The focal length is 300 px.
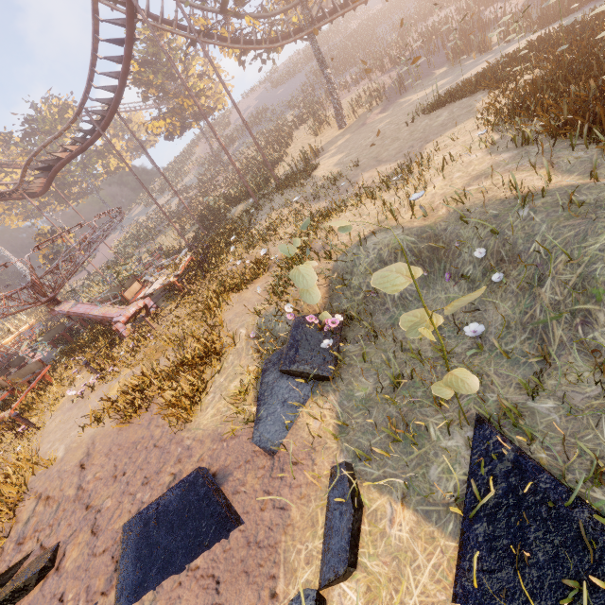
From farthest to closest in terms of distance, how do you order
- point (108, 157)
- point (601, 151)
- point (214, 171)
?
point (108, 157)
point (214, 171)
point (601, 151)

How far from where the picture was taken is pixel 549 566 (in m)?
2.07

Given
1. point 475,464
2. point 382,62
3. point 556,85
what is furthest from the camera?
point 382,62

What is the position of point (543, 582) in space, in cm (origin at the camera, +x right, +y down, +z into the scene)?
(162, 189, 204)

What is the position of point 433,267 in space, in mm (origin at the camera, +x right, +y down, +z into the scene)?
(2063, -558, 4766)

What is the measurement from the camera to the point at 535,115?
5.79m

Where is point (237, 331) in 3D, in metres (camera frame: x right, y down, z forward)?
(-1.50, 0.67, 7.00)

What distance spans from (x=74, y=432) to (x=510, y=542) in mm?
8448

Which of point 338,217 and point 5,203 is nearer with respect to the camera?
point 338,217

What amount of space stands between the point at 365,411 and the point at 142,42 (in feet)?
140

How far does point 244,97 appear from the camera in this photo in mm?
65875

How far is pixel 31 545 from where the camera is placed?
5.09 m

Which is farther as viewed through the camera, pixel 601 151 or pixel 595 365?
pixel 601 151

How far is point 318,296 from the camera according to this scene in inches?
176

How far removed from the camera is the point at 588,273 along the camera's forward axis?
2.93 m

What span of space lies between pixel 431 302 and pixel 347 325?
1437 millimetres

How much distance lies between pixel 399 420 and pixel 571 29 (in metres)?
14.0

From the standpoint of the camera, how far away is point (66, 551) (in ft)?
15.1

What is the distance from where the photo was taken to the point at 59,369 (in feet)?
40.2

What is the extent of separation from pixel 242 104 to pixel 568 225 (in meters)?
75.2

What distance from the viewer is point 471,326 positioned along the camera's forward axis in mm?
3611

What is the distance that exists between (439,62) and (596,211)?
2531 centimetres

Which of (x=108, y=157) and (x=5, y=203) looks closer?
(x=108, y=157)
